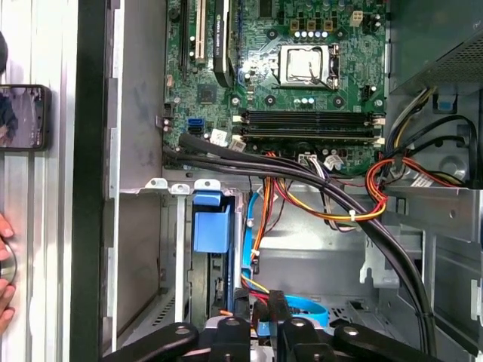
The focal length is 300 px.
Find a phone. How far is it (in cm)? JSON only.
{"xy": [24, 102], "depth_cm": 35.1}
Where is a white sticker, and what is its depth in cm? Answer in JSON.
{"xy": [423, 179], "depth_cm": 28.2}
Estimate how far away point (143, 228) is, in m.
0.296
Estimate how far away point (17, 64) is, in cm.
36.6
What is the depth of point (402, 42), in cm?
30.3
